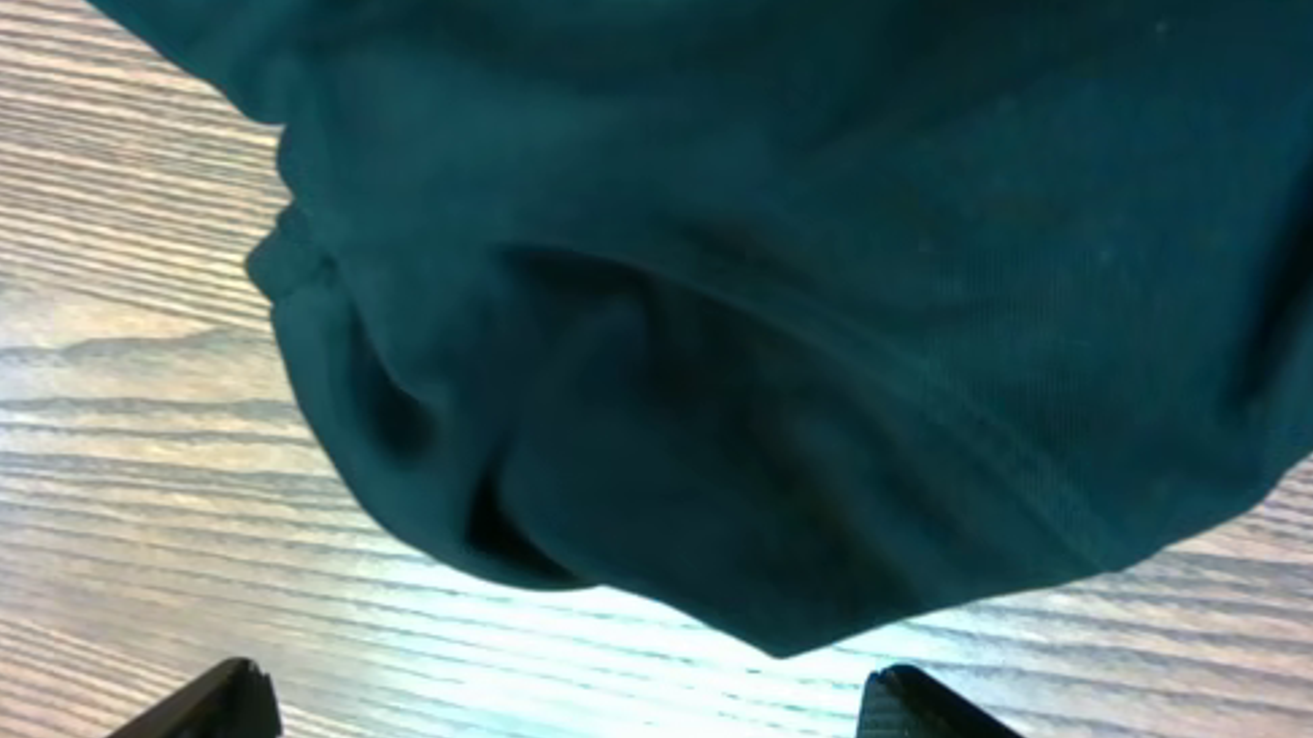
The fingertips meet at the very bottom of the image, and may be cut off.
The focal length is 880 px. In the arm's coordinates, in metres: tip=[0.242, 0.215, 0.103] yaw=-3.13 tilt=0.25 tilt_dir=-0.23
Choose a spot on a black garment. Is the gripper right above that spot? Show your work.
Black garment: pixel (846, 260)
Going straight down, the gripper lands at: (684, 385)
Offset right in the picture ≈ 0.031 m
Offset up in the picture ≈ 0.027 m
Picture right, in the arm's axes = (cos(yaw), sin(yaw)) = (cos(-3.13), sin(-3.13)) = (-1.000, -0.012)
Picture up, in the arm's axes = (-sin(yaw), cos(yaw)) = (0.012, -1.000)
Move = offset right · picture right + offset up · picture up = 0.031 · (-1.000, -0.012) + 0.027 · (0.012, -1.000) = (-0.031, -0.027) m
Goal = tip + move = (0.242, 0.215) + (-0.031, -0.027) = (0.211, 0.188) m
Distance to move = √((-0.031)² + (-0.027)²) = 0.041 m
Lined up (within 0.02 m)? 0.041 ≥ 0.02, so no
